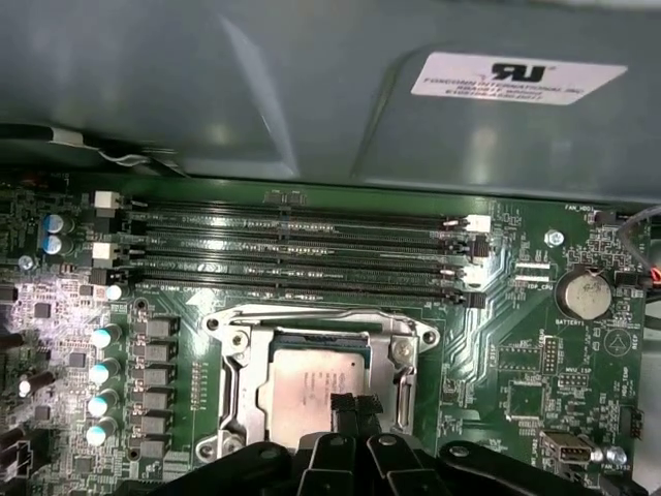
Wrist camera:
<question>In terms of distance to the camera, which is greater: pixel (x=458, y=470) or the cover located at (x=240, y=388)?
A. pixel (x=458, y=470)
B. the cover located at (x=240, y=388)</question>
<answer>B. the cover located at (x=240, y=388)</answer>
